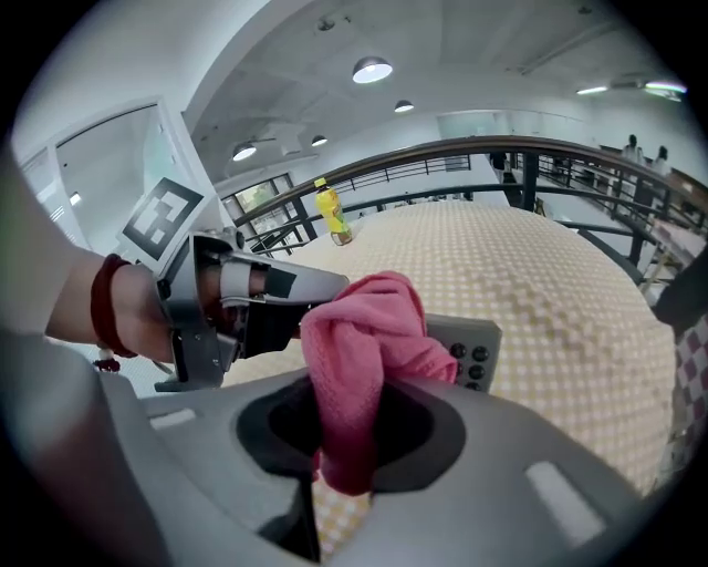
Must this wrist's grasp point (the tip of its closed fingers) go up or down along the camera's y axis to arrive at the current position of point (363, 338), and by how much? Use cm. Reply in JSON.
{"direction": "up", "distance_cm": 2.7}

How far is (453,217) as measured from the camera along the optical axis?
0.459 meters

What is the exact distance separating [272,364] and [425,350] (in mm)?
283

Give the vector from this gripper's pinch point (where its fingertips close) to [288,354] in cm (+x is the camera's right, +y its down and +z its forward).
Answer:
(-11.1, 7.4, 16.9)

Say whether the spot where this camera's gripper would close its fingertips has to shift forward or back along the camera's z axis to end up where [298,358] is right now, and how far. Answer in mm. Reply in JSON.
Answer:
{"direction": "forward", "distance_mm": 159}

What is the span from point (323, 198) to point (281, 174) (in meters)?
7.405

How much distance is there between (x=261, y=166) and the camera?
4.337 meters

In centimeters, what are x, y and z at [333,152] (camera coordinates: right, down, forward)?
(-84.8, -545.0, 584.5)

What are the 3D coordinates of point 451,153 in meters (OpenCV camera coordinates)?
(0.449, -0.601, 0.588)

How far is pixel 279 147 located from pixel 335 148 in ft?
9.022

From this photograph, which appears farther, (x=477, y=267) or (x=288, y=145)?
(x=288, y=145)

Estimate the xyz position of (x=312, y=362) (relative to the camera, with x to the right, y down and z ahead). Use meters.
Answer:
(-0.021, 0.039, 0.077)

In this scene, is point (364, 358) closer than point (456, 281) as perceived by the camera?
Yes

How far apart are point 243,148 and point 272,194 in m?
3.414

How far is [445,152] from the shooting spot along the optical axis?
594 millimetres

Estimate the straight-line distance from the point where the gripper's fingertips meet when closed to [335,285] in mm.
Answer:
64

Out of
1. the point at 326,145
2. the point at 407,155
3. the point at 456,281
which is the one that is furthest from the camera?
the point at 326,145

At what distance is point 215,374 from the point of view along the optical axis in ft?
0.319

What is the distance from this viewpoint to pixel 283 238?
658.6cm

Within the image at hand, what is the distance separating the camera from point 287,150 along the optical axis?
3.662 metres

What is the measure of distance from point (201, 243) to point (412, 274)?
0.322 m

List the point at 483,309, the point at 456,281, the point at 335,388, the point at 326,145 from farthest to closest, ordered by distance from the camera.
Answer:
1. the point at 326,145
2. the point at 456,281
3. the point at 483,309
4. the point at 335,388

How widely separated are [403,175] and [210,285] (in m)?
7.677

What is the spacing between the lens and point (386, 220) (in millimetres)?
599

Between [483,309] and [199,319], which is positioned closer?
[199,319]

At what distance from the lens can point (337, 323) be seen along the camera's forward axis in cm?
8.1

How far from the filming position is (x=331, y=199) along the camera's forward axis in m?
0.463
